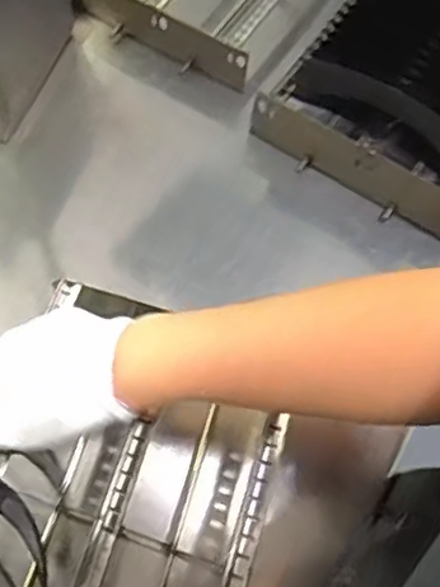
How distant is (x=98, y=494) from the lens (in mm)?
541

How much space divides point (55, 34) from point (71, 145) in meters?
0.115

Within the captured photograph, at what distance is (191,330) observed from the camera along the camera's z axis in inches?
16.07

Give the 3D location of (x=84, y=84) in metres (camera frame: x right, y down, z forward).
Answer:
(-0.137, -0.212, 0.704)

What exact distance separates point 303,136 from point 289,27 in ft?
0.692

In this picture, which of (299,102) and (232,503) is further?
(299,102)

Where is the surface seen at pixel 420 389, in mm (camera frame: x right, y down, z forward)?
(104, 50, 399)

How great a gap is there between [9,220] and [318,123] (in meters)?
0.288

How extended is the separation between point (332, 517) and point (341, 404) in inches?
14.14

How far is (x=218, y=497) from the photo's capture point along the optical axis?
545 millimetres

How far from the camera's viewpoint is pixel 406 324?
39.1cm

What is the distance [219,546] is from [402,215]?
0.322 metres

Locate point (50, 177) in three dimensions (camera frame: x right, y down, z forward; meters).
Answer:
(-0.160, -0.110, 0.657)

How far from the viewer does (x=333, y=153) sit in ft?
2.127

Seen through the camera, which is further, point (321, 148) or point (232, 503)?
point (321, 148)

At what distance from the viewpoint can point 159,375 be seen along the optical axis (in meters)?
0.408

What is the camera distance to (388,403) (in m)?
0.406

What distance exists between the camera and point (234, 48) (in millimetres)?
645

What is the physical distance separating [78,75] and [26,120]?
78 millimetres

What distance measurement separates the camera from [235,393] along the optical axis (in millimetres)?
413
